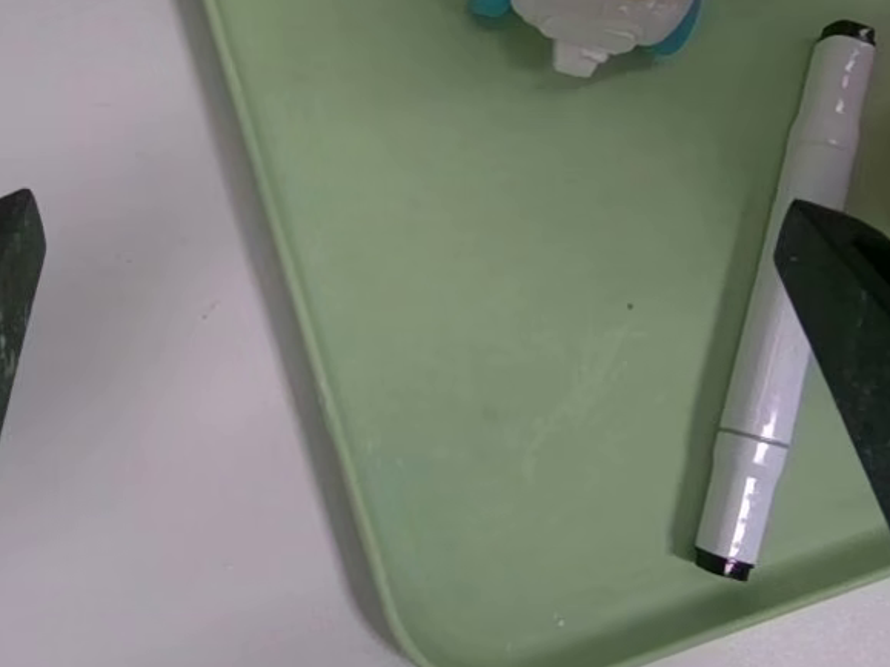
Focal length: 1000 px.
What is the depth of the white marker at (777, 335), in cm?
26.8
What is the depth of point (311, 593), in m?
0.26
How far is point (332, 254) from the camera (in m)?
0.27
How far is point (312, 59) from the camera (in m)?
0.27
